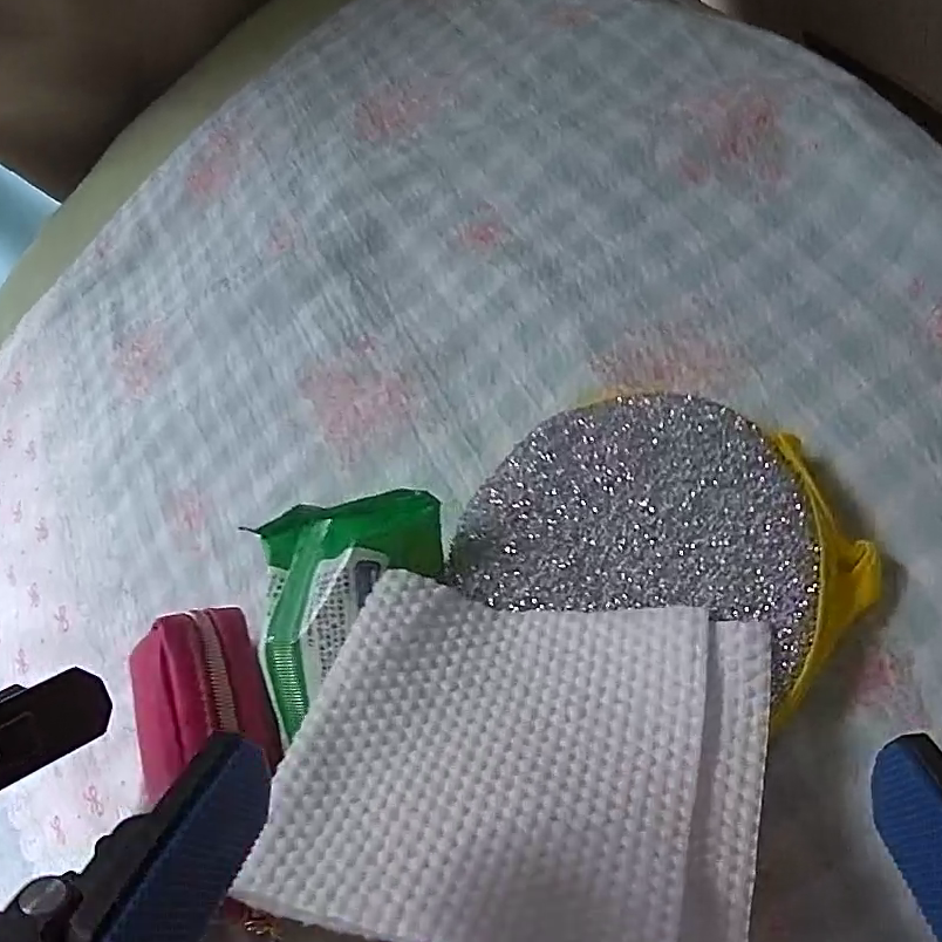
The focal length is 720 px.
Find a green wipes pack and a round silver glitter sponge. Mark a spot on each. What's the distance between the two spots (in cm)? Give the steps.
Green wipes pack: at (326, 558), depth ≈ 19.3 cm
Round silver glitter sponge: at (652, 500), depth ≈ 19.0 cm
Offset across the image ≈ 9.1 cm
Depth offset = 19.3 − 19.0 = 0.3 cm
Total distance = √(offset across the image² + depth offset²) = √(9.1² + 0.3²) = 9.1 cm
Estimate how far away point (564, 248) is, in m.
0.237
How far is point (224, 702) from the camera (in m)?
0.200
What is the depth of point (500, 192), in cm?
25.2
